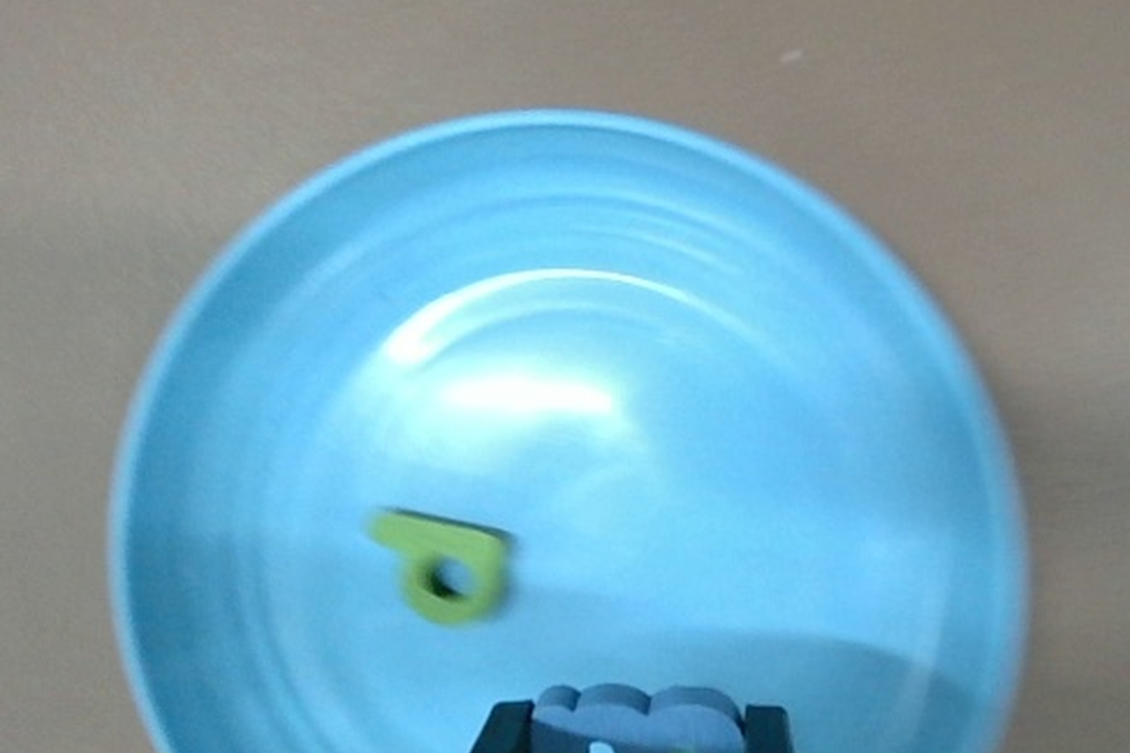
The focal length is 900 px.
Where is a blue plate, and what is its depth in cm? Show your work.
Pixel: (596, 339)
Edges: (116, 481), (1013, 481)
Size in pixels = 1013 - 116 = 897 px
Physical size ≈ 19.3 cm
Depth = focal length * physical size / size in pixels = 900 * 19.3 / 897 = 19.4 cm
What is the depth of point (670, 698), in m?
0.15
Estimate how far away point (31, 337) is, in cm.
22.3
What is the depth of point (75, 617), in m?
0.23
